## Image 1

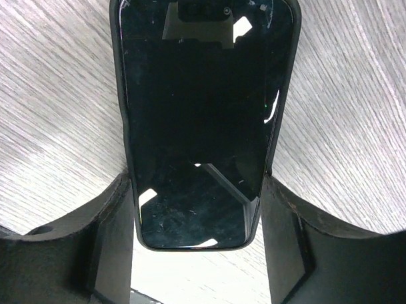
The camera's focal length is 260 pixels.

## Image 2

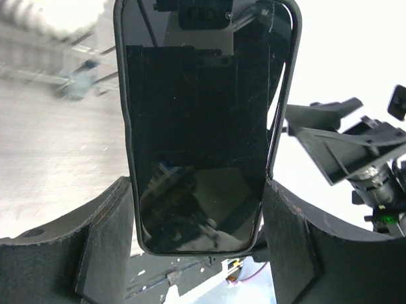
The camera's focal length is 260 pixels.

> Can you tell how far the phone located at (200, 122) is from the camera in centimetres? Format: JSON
{"answer_cm": 12}
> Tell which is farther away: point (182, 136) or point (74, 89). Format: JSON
{"answer": "point (74, 89)"}
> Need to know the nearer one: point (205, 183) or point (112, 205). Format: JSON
{"answer": "point (112, 205)"}
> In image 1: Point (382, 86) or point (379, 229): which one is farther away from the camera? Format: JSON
{"answer": "point (379, 229)"}
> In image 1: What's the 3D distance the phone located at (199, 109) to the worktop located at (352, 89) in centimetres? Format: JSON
{"answer_cm": 8}
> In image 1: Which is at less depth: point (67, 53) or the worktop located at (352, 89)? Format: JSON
{"answer": "point (67, 53)"}
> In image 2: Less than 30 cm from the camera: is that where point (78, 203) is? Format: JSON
{"answer": false}
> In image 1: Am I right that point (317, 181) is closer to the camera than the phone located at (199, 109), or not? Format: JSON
{"answer": false}
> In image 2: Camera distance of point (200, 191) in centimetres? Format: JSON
{"answer_cm": 14}
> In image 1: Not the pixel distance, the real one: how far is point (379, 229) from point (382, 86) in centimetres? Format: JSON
{"answer_cm": 12}
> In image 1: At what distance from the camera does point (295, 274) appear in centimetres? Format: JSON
{"answer_cm": 9}
